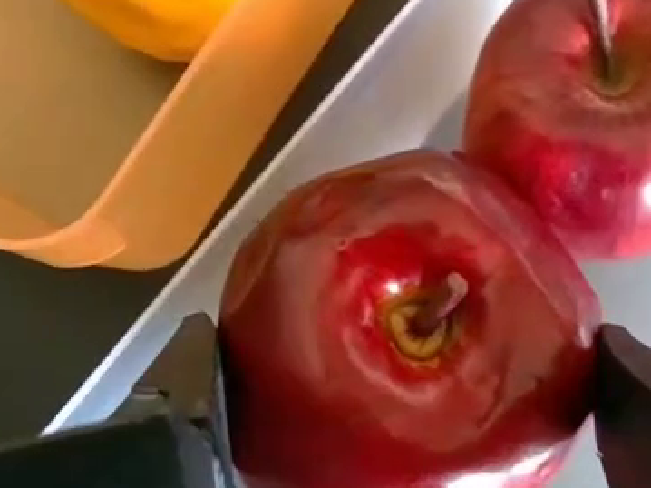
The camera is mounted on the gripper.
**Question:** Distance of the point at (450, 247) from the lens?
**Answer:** 92 millimetres

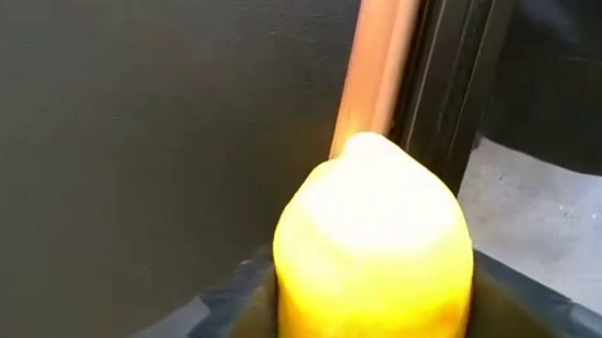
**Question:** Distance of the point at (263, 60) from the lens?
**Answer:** 131 millimetres

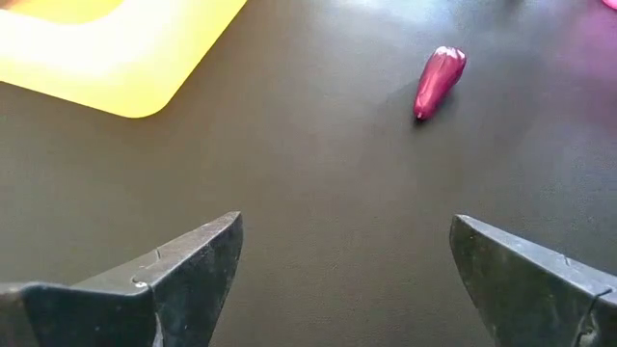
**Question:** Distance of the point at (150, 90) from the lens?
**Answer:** 177 millimetres

